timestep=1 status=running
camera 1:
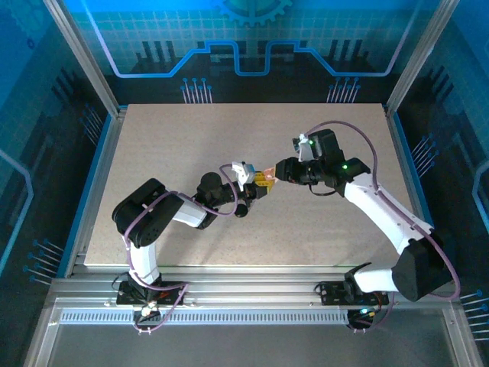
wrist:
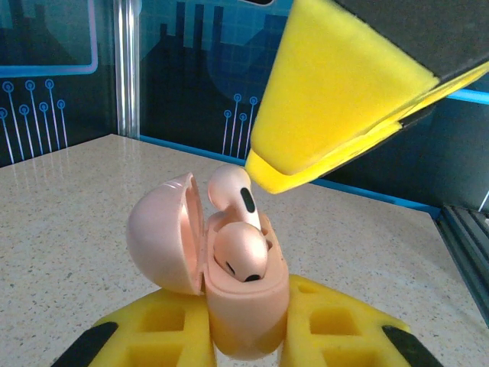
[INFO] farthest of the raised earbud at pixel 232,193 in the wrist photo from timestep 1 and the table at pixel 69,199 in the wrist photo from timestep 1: the table
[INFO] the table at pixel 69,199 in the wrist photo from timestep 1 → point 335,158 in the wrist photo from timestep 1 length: 16.8 in
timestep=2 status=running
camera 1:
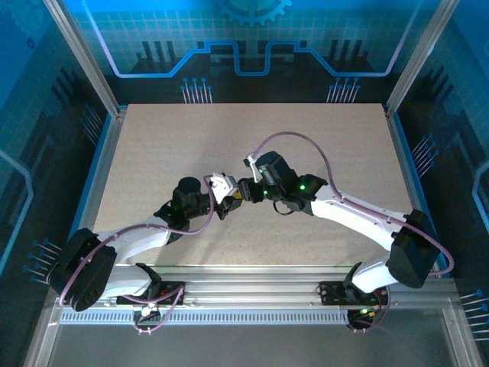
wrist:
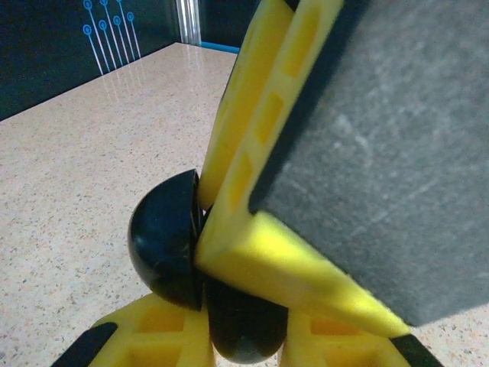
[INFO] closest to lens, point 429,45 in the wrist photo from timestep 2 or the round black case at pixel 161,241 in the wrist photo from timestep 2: point 429,45 in the wrist photo from timestep 2
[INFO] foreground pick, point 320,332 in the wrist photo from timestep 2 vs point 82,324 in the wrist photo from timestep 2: point 320,332 in the wrist photo from timestep 2
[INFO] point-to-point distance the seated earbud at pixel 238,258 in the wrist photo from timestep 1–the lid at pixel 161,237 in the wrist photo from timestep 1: 0.7 in
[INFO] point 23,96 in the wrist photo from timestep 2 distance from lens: 19.6 in
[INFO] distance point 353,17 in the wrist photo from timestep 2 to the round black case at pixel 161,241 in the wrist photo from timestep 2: 2.0 in
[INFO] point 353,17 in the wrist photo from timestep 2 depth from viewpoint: 1.0 in
